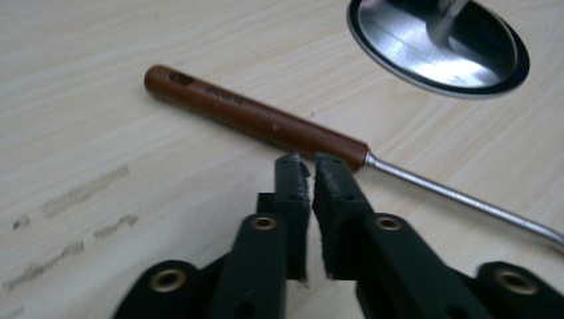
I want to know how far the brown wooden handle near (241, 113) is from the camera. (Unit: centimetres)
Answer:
Close to 15.2 cm.
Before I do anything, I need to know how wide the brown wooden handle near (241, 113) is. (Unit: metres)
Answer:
Best guess: 0.017 m.
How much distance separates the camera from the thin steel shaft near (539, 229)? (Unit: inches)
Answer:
About 5.8 in from the camera.
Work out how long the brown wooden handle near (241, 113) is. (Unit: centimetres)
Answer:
around 12.5 cm
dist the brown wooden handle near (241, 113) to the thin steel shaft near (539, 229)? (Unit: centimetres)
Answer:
Roughly 16.4 cm.
